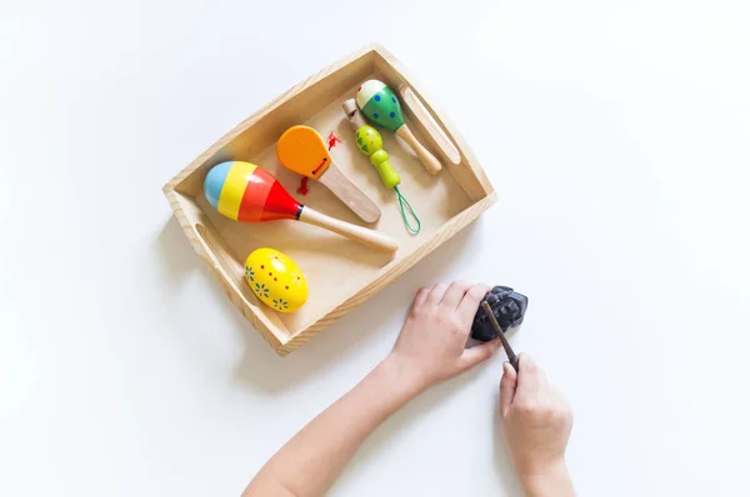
[request] Need the yellow egg with floral pattern's length. Report lengths in m. Digits only.
[reply] 0.069
[request] Need the orange maraca with wooden handle at [274, 204]'s length. Report lengths in m. Digits only.
[reply] 0.197
[request] Estimate the distance that separates the orange maraca with wooden handle at [274, 204] and the yellow egg with floral pattern at [276, 280]. Report lengths in m. Digits only.
[reply] 0.077
[request] What's the camera's distance to the yellow egg with floral pattern, in m? Digits only.
[reply] 0.869
[request] Determine the physical width of the wooden tray. Report lengths in m. Digits only.
[reply] 0.216
[request] Let's figure out how wide the yellow egg with floral pattern is. Report lengths in m. Digits only.
[reply] 0.048
